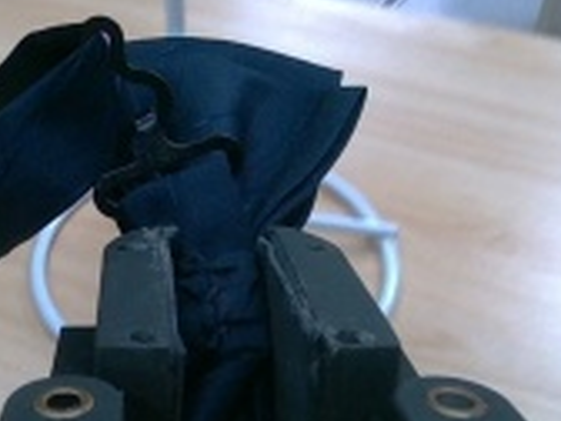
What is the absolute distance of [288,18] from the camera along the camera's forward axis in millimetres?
446

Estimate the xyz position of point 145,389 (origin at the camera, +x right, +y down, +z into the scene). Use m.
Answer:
(-0.014, 0.019, 0.074)

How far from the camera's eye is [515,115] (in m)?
0.369

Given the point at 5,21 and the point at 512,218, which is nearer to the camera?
the point at 512,218

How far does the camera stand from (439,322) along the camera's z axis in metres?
0.259

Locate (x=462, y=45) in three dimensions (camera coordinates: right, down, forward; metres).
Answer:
(0.097, -0.090, 0.425)

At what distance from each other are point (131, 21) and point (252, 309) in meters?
0.374

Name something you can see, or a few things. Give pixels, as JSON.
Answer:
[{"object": "dark bow tie", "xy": [188, 172]}]

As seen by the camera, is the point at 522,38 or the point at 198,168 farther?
the point at 522,38

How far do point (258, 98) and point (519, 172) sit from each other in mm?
227

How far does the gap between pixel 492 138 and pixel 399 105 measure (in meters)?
0.047

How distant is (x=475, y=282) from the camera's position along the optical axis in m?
0.276

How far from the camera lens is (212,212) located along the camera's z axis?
11.2cm

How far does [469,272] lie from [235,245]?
7.41 inches

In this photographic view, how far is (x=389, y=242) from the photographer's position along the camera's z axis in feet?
0.929

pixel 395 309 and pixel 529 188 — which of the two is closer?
pixel 395 309

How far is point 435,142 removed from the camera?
34.7 centimetres

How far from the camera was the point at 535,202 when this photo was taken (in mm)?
316
